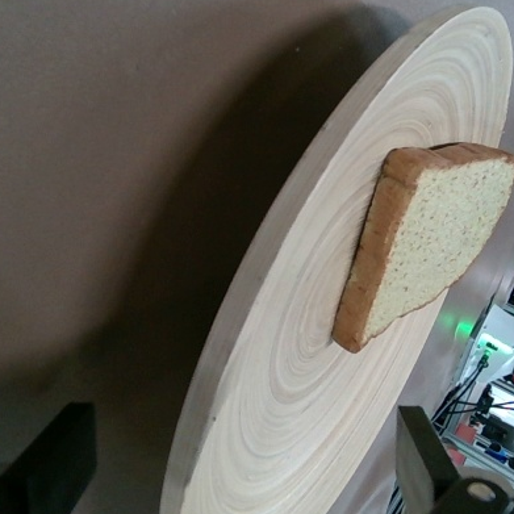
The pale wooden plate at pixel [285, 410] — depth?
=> about 264 mm
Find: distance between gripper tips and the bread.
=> about 159 mm
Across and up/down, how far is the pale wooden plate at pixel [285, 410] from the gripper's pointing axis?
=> right by 13 mm; down by 44 mm
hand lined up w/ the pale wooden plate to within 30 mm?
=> no
